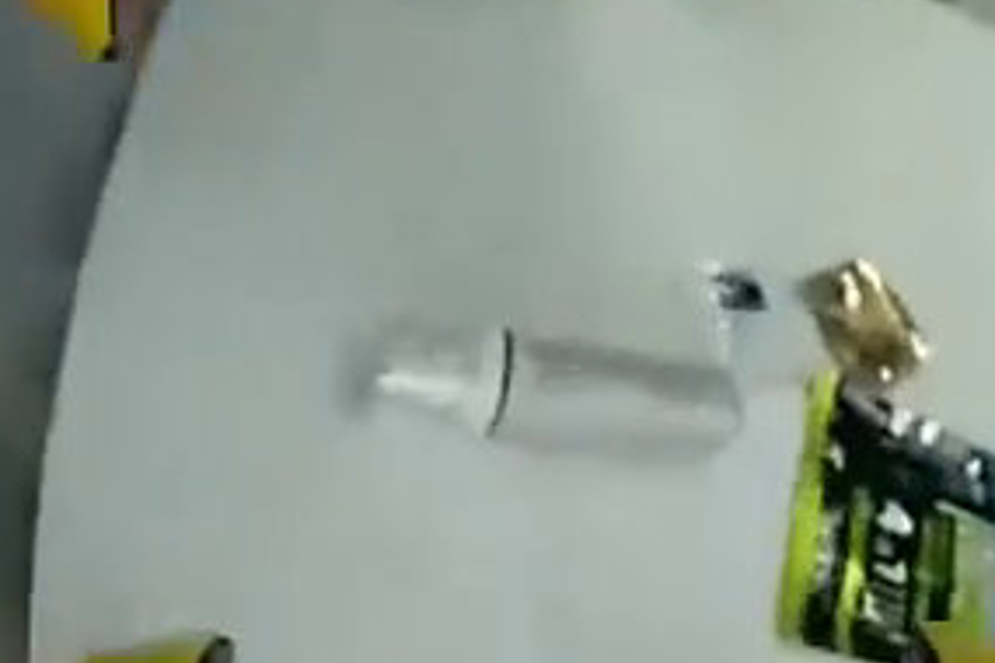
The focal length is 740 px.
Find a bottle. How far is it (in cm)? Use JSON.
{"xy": [528, 392], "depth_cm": 22.7}
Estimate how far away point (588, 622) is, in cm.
21.8
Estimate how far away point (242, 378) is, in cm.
22.8
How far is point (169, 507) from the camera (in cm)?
19.6
